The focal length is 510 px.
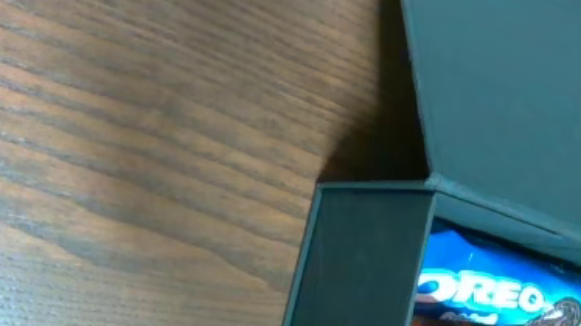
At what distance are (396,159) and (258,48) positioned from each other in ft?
0.321

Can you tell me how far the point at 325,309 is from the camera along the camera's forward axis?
22.0cm

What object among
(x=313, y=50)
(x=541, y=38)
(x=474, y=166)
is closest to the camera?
(x=474, y=166)

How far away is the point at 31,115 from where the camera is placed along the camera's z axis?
197 mm

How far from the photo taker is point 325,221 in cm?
24.4

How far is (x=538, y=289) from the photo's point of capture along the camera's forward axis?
262 mm

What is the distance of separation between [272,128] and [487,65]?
4.23 inches

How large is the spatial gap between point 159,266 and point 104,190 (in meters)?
0.041

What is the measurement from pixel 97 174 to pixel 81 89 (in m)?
0.036

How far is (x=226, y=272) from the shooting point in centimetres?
23.3

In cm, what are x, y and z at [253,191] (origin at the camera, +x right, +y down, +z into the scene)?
(-1.8, 1.4, 24.1)

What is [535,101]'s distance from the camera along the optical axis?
0.255 metres

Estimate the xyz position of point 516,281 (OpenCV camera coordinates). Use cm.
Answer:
(11.4, 6.0, 25.5)

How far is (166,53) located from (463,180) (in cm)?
13.6

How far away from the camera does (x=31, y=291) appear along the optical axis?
0.195m

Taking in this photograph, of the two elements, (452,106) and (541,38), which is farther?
(541,38)

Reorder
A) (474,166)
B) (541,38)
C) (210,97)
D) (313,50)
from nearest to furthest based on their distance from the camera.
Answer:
1. (474,166)
2. (210,97)
3. (313,50)
4. (541,38)

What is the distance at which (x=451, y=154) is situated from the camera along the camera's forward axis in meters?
0.197

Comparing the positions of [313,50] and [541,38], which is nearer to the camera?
[313,50]

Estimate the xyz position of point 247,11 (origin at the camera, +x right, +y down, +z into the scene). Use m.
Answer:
(-0.020, -0.072, 0.242)

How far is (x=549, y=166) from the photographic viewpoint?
233 mm

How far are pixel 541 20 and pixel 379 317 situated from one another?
0.224 m

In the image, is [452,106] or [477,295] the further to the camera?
[477,295]
